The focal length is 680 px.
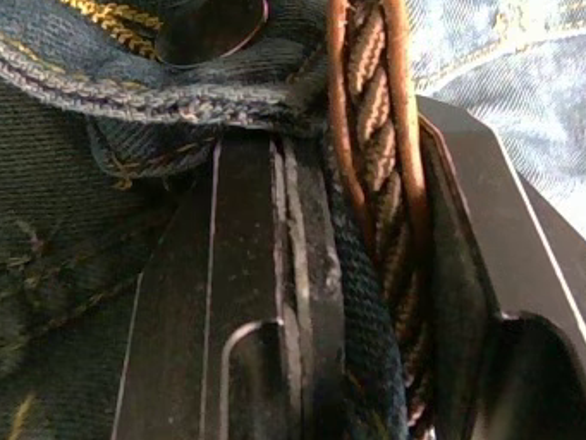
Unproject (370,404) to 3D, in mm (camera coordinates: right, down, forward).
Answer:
(8, 19, 74)

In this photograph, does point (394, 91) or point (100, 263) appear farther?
point (100, 263)

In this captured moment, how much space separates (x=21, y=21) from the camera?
0.269 feet

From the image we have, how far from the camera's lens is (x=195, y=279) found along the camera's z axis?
63mm

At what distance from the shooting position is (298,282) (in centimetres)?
6.4

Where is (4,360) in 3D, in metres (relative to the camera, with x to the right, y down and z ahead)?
(-0.037, 0.018, 0.088)

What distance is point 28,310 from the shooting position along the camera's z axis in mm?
91

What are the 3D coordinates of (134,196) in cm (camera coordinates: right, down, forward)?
(-2.4, -0.4, 10.3)

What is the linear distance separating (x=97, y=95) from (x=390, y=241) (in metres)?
0.037

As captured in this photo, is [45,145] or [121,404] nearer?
[121,404]

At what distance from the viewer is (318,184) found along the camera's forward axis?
0.073 m

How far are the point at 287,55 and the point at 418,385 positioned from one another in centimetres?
4.4

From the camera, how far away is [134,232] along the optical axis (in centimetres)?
10.1

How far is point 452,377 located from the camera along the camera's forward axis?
0.069m

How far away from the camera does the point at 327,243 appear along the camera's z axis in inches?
2.68

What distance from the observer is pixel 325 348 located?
2.56 inches

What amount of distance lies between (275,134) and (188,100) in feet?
0.036

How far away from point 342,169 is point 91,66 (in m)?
0.036

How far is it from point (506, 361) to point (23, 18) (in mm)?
68
